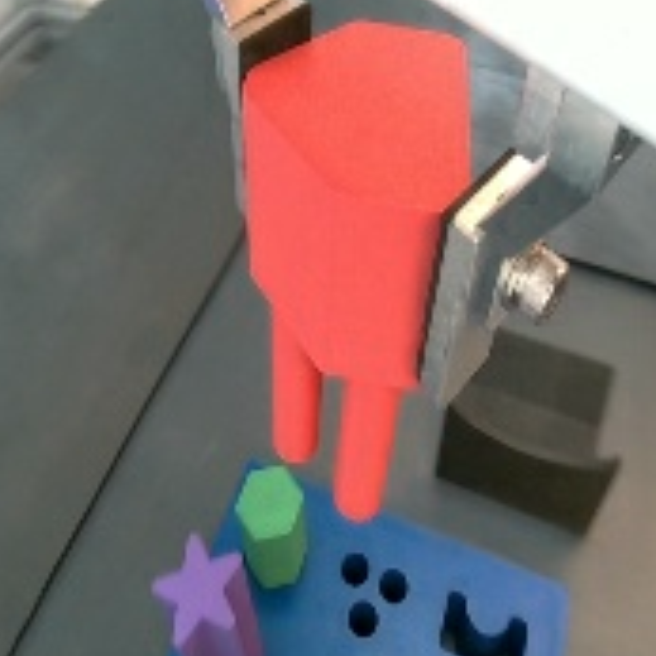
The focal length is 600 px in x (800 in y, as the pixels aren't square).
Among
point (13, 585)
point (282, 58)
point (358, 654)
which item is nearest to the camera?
point (282, 58)

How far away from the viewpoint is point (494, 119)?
615 mm

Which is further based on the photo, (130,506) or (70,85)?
(70,85)

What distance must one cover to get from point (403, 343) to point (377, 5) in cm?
57.8

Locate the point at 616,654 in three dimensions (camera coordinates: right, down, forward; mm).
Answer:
(200, 170, 402)

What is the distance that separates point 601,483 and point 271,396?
0.270 metres

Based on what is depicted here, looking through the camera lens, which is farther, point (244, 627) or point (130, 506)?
point (130, 506)

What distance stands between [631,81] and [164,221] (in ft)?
1.751

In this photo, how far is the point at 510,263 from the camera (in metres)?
0.116

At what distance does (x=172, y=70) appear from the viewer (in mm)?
603

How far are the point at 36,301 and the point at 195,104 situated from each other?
0.770 feet

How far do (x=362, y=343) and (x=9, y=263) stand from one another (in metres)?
0.414

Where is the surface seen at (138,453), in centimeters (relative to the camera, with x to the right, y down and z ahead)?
(-16.2, 8.0, 49.9)

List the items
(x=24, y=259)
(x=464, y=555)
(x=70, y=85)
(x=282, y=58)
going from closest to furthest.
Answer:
(x=282, y=58), (x=464, y=555), (x=24, y=259), (x=70, y=85)

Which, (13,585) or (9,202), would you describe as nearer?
(13,585)

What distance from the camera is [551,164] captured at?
4.01 inches

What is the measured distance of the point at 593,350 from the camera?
0.544 meters

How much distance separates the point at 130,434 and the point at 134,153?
0.642 feet

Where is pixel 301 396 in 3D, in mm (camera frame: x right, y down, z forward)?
(-9, 17, 194)

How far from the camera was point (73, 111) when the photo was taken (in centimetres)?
52.2

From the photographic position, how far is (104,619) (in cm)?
42.3

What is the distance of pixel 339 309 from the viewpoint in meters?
0.130

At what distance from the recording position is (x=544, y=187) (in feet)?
0.343
